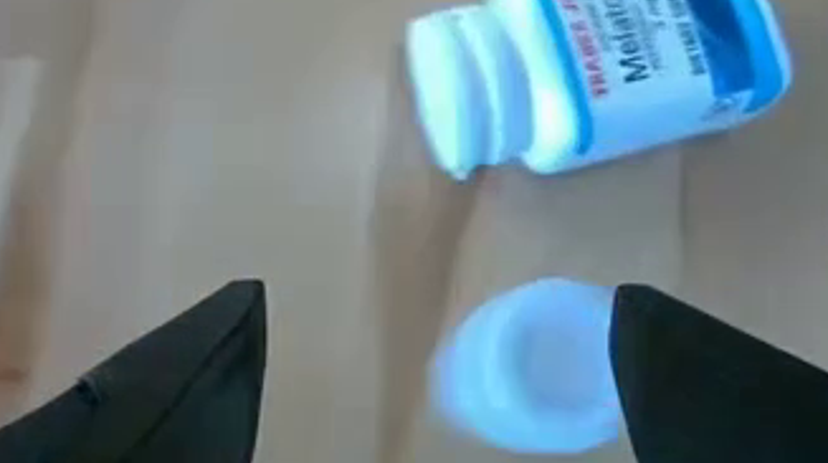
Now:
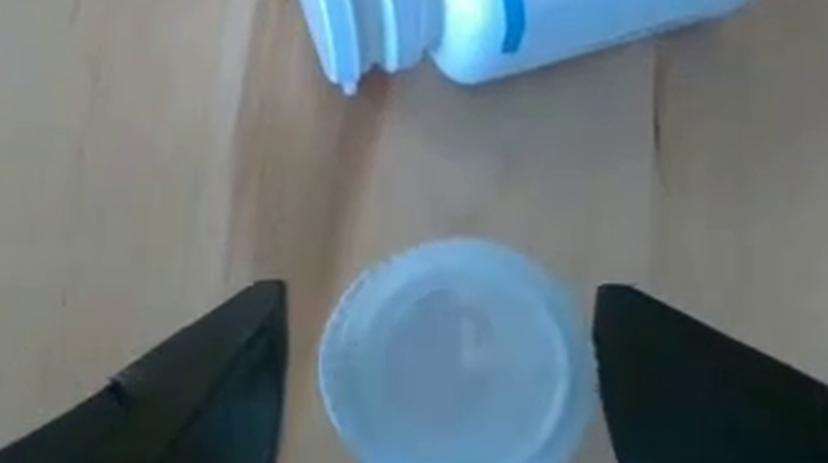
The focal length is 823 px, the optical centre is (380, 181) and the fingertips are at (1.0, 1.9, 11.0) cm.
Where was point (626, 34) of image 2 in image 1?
[661, 141]
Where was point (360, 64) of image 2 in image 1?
[472, 161]
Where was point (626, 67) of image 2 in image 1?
[660, 165]
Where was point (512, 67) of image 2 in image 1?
[579, 163]
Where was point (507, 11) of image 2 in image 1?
[580, 127]
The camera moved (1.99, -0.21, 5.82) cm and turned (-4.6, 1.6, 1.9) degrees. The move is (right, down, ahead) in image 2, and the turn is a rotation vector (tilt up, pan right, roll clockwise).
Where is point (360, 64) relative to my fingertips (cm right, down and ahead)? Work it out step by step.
Same point in image 1: (472, 161)
Lens distortion: small
Corrected for the turn = (472, 161) rotated by (4.6, -1.6, -1.9) degrees = (447, 92)
Parallax in x = 447 - 360 = 87 px
Pixels from centre = 447 - 380 = 67 px
Depth = (focal length * move right - pixels from centre * move ahead) / parallax = (823 * 1.99 - 67 * 5.82) / 87 = (1637.77 - 389.94) / 87 = 1247.83 / 87 = 14.3 cm
Right of the camera = (x - centre x) * depth / focal length = (360 - 380) * 14.3 / 823 = -0.3 cm
Down from the camera = (y - centre y) * depth / focal length = (64 - 181) * 14.3 / 823 = -2.0 cm
From the fingertips = (right, down, depth) - fingertips = (-0.3, -2.0, 14.3) - (1.0, 1.9, 11.0) = (-1.3, -3.9, 3.3) cm
Is that point where the fingertips would close? no
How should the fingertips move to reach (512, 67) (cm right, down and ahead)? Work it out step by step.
Same point in image 1: (579, 163)
Lens distortion: small
Corrected for the turn = (579, 163) rotated by (4.6, -1.6, -1.9) degrees = (554, 91)
Parallax in x = 554 - 512 = 42 px
Pixels from centre = 554 - 380 = 174 px
Depth = (focal length * move right - pixels from centre * move ahead) / parallax = (823 * 1.99 - 174 * 5.82) / 42 = (1637.77 - 1012.68) / 42 = 625.09 / 42 = 14.9 cm
Right of the camera = (x - centre x) * depth / focal length = (512 - 380) * 14.9 / 823 = 2.4 cm
Down from the camera = (y - centre y) * depth / focal length = (67 - 181) * 14.9 / 823 = -2.1 cm
From the fingertips = (right, down, depth) - fingertips = (2.4, -2.1, 14.9) - (1.0, 1.9, 11.0) = (1.4, -4.0, 3.9) cm
Is that point where the fingertips would close? no
